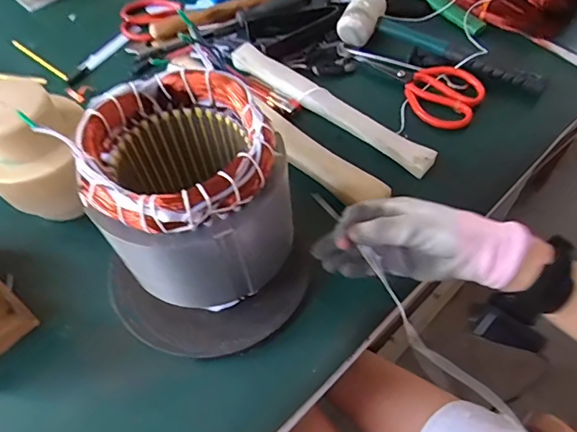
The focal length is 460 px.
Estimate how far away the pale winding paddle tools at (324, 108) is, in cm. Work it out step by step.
Edge pixels: (233, 52), (431, 168)
Real span ~ 28.8 cm
Span in the image = sqrt((431 - 233)**2 + (168 - 52)**2) = 229 px
Distance from the camera = focal length * real span / span in the image = 460 * 28.8 / 229 = 57.9 cm
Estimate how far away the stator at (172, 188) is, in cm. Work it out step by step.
Edge pixels: (119, 86), (258, 291)
Real span ~ 20.6 cm
Span in the image = sqrt((258 - 119)**2 + (291 - 86)**2) = 248 px
Distance from the camera = focal length * real span / span in the image = 460 * 20.6 / 248 = 38.2 cm
